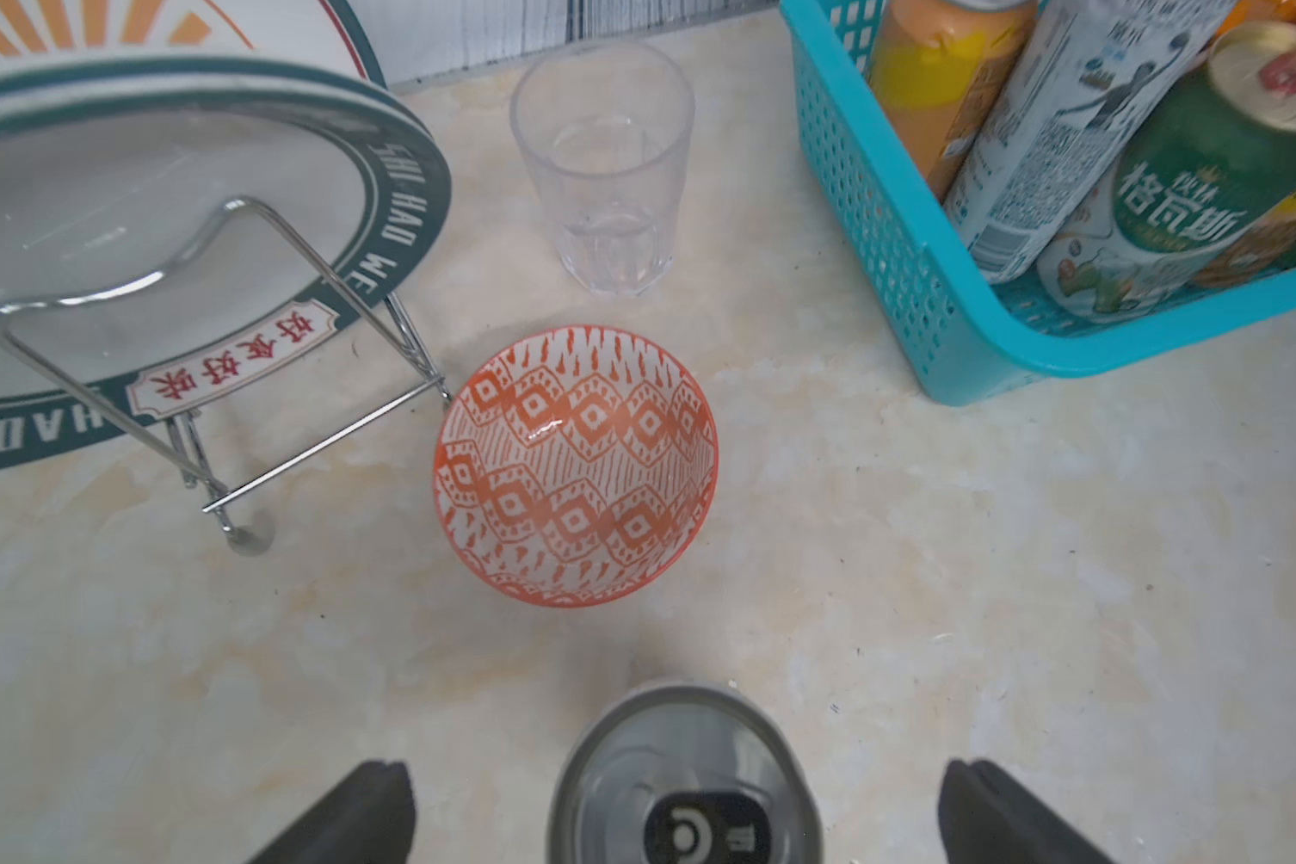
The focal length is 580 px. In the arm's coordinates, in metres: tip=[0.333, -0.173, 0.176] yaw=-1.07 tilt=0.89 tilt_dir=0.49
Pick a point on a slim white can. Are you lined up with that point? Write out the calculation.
Slim white can: pixel (685, 796)
Going straight down, the gripper lands at: (658, 767)
Error right in the picture ≈ 0.005 m
Error up in the picture ≈ -0.005 m
Picture right, in the arm's axes = (cos(yaw), sin(yaw)) = (cos(-1.07), sin(-1.07)) = (0.480, -0.877)
Picture up, in the arm's axes = (-sin(yaw), cos(yaw)) = (0.877, 0.480)
Move = error right × picture right + error up × picture up = 0.005 × (0.480, -0.877) + (-0.005) × (0.877, 0.480) = (-0.002, -0.007) m
Target = tip + move = (0.333, -0.173) + (-0.002, -0.007) = (0.331, -0.180) m
Length of the move = √((-0.002)² + (-0.007)²) = 0.007 m
Lined up (within 0.02 m)? 0.007 < 0.02, so yes
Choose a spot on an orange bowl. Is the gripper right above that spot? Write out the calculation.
Orange bowl: pixel (576, 467)
Going straight down, the gripper lands at: (658, 767)
Error right in the picture ≈ -0.039 m
Error up in the picture ≈ 0.112 m
Picture right, in the arm's axes = (cos(yaw), sin(yaw)) = (cos(-1.07), sin(-1.07)) = (0.480, -0.877)
Picture up, in the arm's axes = (-sin(yaw), cos(yaw)) = (0.877, 0.480)
Move = error right × picture right + error up × picture up = -0.039 × (0.480, -0.877) + 0.112 × (0.877, 0.480) = (0.080, 0.088) m
Target = tip + move = (0.333, -0.173) + (0.080, 0.088) = (0.413, -0.085) m
Length of the move = √(0.080² + 0.088²) = 0.119 m
Lined up (within 0.02 m)? 0.119 ≥ 0.02, so no
